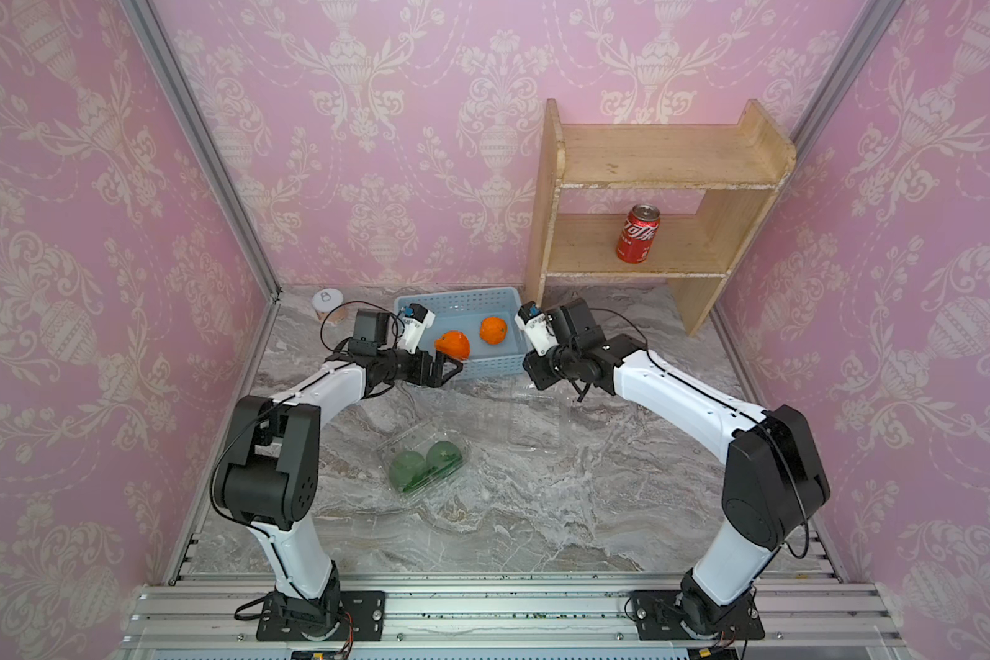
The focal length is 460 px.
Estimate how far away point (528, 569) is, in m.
0.804
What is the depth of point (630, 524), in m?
0.850
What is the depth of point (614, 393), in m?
0.643
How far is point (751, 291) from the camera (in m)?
1.123
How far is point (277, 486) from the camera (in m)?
0.493
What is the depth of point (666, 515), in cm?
86.0
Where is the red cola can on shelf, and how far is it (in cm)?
(634, 246), 95.0 cm
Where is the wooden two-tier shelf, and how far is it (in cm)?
(699, 253), 99.8 cm
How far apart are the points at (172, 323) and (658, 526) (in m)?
0.972
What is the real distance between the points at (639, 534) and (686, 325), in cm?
54.0
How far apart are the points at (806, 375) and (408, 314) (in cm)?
81.6
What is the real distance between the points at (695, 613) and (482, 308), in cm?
73.1
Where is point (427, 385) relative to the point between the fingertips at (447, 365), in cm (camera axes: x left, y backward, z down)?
3.3, 9.0, 3.0
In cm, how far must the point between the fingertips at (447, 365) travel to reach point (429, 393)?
12.0
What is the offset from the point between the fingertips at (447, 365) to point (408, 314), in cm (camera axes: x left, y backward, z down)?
7.1, 7.1, -10.1
